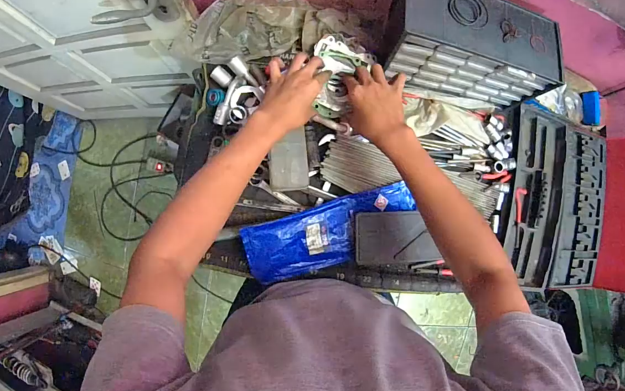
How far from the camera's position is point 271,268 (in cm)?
56.8

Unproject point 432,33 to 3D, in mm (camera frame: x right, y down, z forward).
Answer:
(172, -223, 420)

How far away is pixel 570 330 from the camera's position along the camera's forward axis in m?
1.204

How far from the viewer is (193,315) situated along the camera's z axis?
1330 millimetres

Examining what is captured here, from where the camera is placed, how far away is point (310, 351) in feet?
0.912

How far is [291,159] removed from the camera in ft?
1.873

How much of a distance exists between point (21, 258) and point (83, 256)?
1.412 ft

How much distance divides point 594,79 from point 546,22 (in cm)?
38.5

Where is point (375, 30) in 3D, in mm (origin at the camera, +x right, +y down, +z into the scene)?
(121, -301, 572)

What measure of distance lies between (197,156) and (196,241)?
274 millimetres

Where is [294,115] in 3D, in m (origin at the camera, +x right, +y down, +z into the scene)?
(-0.025, -0.114, 0.478)

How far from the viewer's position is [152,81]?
36.96 inches

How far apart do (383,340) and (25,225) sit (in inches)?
68.59

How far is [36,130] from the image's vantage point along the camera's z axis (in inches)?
47.70

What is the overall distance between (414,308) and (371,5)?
124.6 cm

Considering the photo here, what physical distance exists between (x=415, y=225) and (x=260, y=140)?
308 millimetres

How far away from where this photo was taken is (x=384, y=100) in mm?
490

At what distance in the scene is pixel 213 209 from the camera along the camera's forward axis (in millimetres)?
392

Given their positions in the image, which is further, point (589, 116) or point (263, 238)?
point (589, 116)
